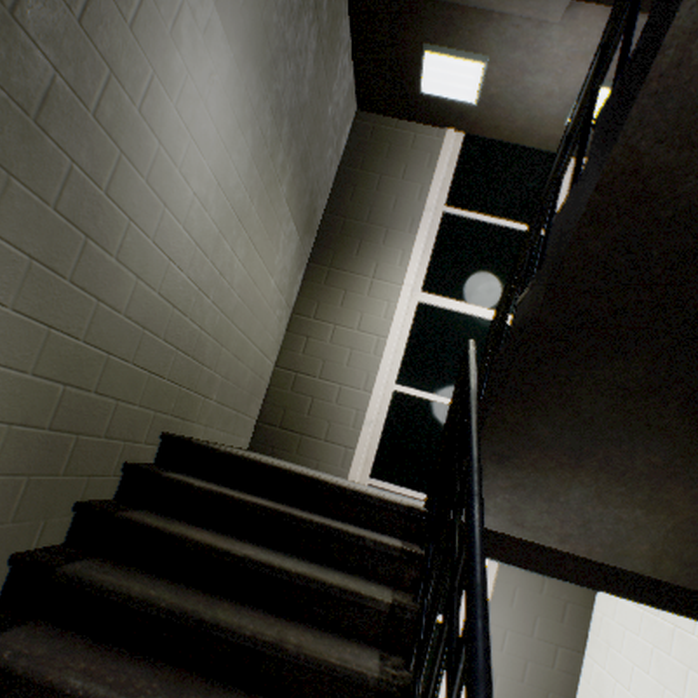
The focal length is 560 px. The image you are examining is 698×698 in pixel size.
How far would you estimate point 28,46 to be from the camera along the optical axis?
4.91 ft

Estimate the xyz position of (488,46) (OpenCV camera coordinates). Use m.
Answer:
(1.05, -2.26, 4.20)

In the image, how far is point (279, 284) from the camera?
4.37 m

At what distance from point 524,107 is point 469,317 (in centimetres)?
182

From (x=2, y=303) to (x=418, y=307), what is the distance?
385 centimetres

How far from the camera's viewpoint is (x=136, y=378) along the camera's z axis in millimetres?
2525

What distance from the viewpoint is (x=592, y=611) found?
4.25 meters

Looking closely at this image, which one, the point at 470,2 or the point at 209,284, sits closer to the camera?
the point at 209,284

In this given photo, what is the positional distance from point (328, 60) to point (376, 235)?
1512mm

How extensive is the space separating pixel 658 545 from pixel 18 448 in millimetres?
2536

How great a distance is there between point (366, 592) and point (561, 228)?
151 cm

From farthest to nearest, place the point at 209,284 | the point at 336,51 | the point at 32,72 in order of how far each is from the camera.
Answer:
the point at 336,51, the point at 209,284, the point at 32,72

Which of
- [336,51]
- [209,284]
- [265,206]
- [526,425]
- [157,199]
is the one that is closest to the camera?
[526,425]

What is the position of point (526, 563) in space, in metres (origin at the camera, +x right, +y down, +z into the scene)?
(0.94, 1.12, 2.89)

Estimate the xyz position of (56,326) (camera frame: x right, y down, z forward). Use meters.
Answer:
(-0.98, -0.08, 1.89)

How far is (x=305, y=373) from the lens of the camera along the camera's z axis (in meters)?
4.84

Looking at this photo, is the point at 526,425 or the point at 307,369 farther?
the point at 307,369

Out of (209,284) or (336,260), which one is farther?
(336,260)

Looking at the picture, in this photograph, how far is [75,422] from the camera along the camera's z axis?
2.14 m

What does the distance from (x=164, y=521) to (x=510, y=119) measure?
4.31 meters

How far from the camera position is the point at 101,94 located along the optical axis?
1.82 meters

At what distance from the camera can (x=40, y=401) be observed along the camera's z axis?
6.27 feet

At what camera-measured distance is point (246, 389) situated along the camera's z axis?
423cm
